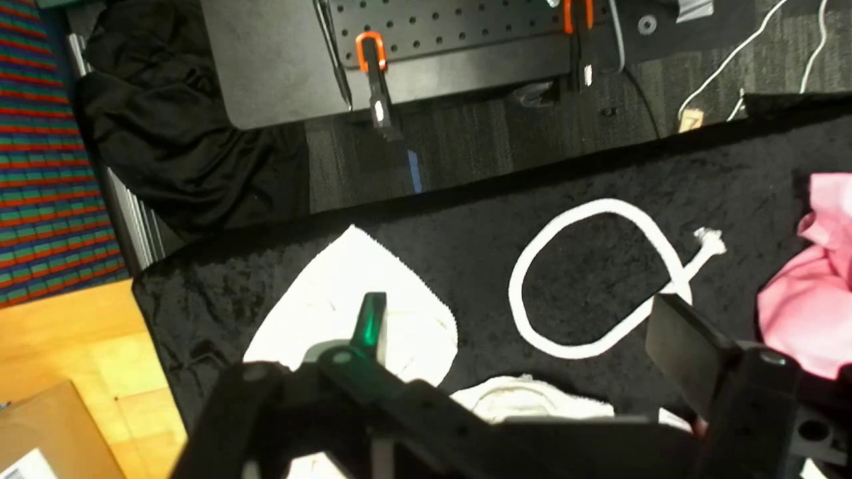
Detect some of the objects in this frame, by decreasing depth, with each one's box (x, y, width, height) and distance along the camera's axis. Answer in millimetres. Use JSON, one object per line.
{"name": "black fabric", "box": [78, 0, 232, 239], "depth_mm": 1359}
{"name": "black fabric", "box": [133, 104, 719, 325], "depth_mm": 578}
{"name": "white cloth", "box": [451, 375, 163, 49], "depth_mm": 566}
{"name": "white cloth", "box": [244, 226, 213, 253], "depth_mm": 561}
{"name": "cardboard box", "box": [0, 381, 124, 98], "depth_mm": 555}
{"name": "orange and black clamp", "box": [356, 31, 46, 110], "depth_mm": 539}
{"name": "white cable", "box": [509, 199, 217, 160], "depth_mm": 529}
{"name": "pink cloth", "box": [757, 174, 95, 205], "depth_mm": 499}

